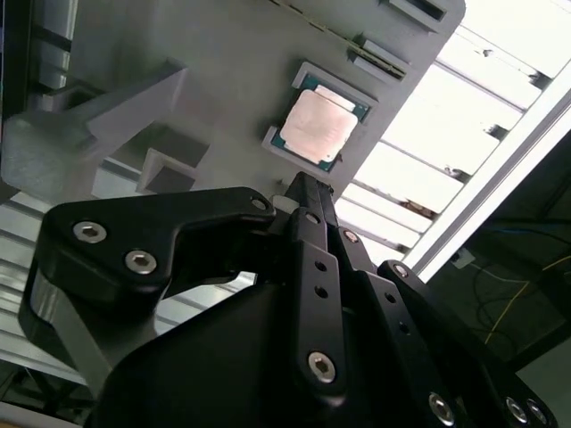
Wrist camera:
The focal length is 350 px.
in the picture how much farther away the spot at pixel (418,227) is than the spot at pixel (180,286)
In mm, please.
201 millimetres
So how far away from us is the spot at pixel (523,29) in this picture? In mm, please.
222 millimetres
Which one is closer to the lens, the spot at pixel (533,352) or the spot at pixel (385,74), in this image?
The spot at pixel (385,74)
Tell me how far it is between the spot at pixel (455,85) and the spot at pixel (533,352). In mm, please.
1805 millimetres
